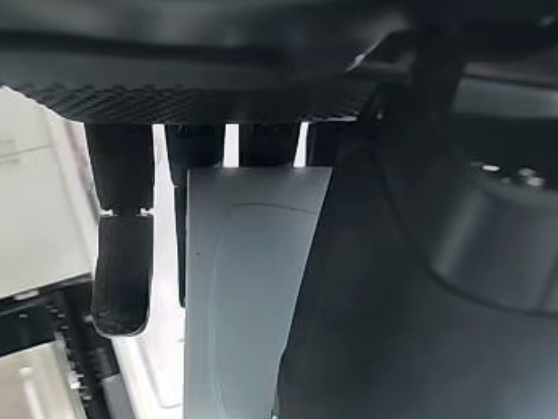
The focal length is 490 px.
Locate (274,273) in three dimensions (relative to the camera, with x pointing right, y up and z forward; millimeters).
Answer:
(-1, -15, 112)

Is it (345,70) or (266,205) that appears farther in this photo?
(266,205)

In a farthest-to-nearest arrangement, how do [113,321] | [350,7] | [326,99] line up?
[113,321] > [326,99] > [350,7]

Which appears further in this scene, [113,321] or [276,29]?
[113,321]

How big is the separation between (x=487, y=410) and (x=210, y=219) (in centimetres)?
7.0

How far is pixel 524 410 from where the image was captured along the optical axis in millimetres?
65

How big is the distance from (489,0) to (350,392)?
0.05m

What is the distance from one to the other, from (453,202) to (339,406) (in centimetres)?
3.7

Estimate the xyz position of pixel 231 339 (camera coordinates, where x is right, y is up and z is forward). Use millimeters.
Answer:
(-11, -29, 108)

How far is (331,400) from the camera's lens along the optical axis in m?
0.07

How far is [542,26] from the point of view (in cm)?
5.5

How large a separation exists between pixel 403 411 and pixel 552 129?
41 mm

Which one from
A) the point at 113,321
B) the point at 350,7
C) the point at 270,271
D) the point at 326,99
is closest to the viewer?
the point at 350,7

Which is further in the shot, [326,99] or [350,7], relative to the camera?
[326,99]

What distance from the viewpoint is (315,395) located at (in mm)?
77

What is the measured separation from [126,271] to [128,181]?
27 millimetres

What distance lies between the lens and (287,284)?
0.359ft

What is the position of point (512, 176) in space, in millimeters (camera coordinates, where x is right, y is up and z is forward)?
(25, 4, 55)

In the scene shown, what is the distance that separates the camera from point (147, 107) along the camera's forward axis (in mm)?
88

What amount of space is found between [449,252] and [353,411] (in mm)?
30

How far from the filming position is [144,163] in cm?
14.4

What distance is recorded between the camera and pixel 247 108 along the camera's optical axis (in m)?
0.09

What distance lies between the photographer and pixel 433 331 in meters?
0.06
